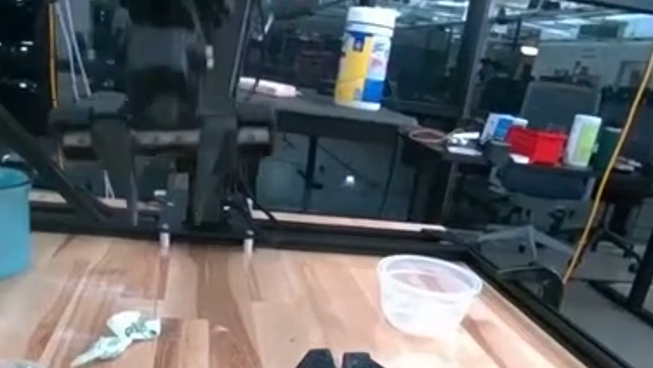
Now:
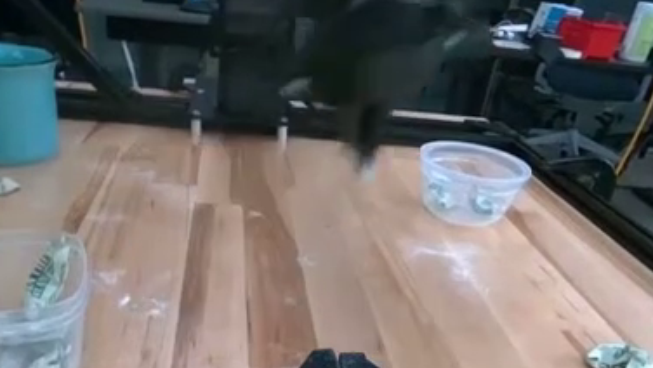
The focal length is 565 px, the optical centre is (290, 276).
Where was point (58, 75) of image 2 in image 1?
[31, 189]
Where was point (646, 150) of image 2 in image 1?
[597, 244]
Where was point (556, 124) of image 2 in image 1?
[512, 219]
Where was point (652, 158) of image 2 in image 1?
[603, 252]
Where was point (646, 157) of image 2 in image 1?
[598, 250]
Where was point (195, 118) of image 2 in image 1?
[164, 232]
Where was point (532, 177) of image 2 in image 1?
[485, 287]
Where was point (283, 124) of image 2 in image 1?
[249, 236]
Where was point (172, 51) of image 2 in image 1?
[144, 159]
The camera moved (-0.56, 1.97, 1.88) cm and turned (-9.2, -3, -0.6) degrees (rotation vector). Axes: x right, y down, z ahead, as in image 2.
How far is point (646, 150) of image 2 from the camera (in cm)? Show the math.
In image 1: (597, 244)
Lens distortion: small
Without the rotation = (597, 244) rotated by (9.2, 3, 0.6) degrees = (645, 152)
Shift in y = 152 − 150 = 2 px, too small to triangulate
Depth by eye ≈ 349.5 cm
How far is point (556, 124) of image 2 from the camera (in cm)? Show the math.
In image 1: (512, 219)
Lens distortion: small
Without the rotation = (512, 219) rotated by (9.2, 3, 0.6) degrees = (555, 125)
Shift in x = 555 − 556 = -1 px, too small to triangulate
Depth by eye ≈ 342.1 cm
